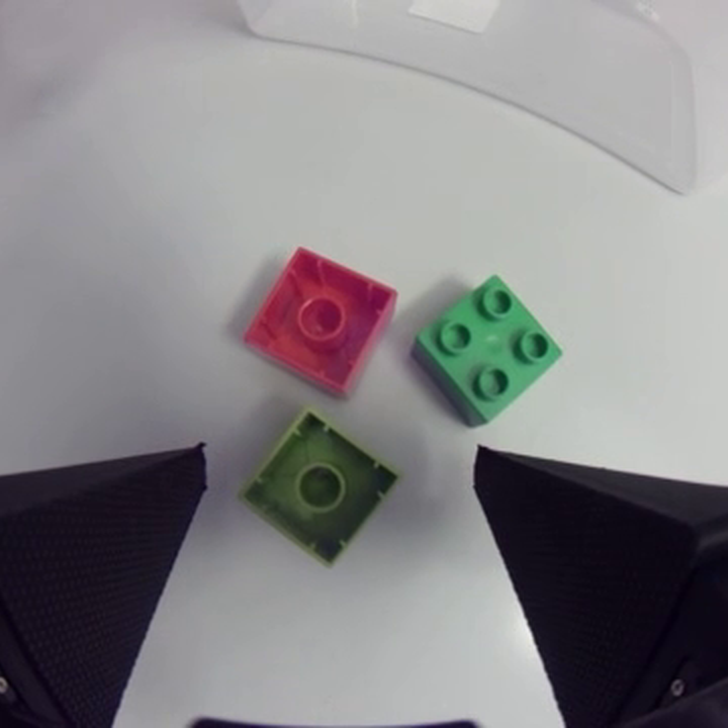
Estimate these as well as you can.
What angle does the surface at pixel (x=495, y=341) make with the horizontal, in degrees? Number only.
2
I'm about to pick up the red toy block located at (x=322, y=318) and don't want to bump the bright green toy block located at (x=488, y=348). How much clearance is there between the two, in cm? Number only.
1
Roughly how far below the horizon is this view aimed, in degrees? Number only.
78
